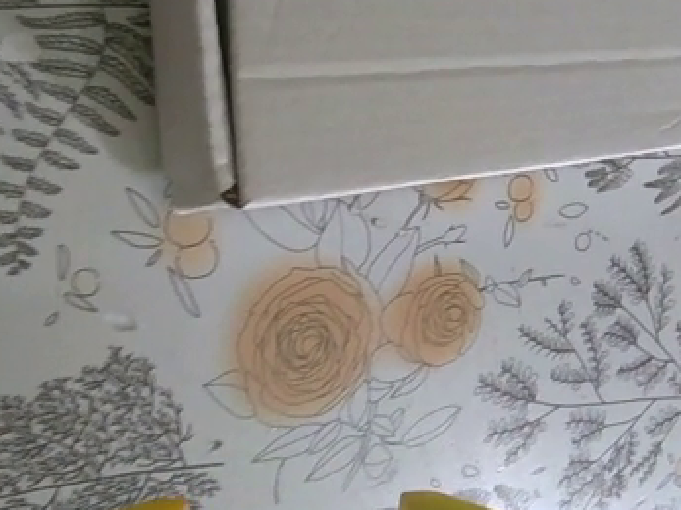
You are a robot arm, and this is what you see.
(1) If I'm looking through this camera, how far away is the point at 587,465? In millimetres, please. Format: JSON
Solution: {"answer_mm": 256}
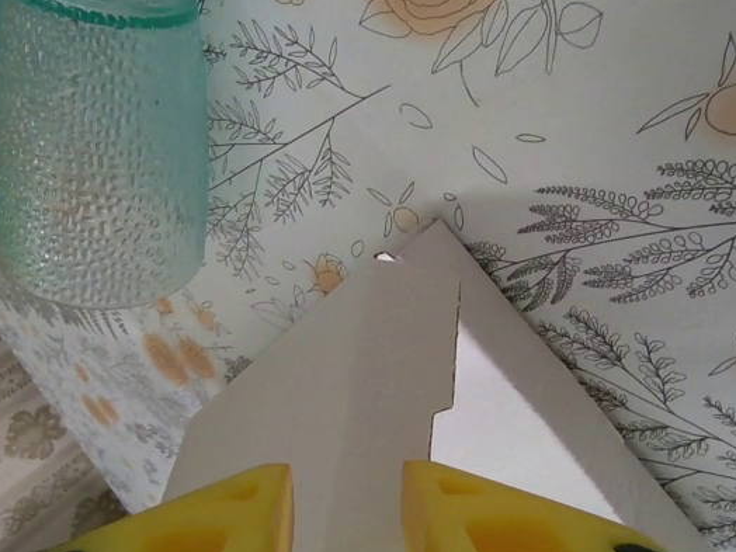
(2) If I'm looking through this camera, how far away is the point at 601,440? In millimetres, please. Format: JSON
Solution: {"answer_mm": 162}
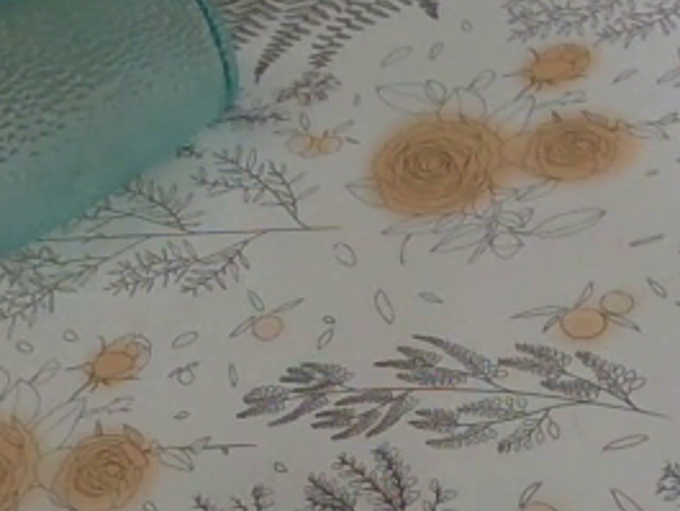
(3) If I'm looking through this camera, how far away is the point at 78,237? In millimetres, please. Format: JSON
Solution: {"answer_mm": 342}
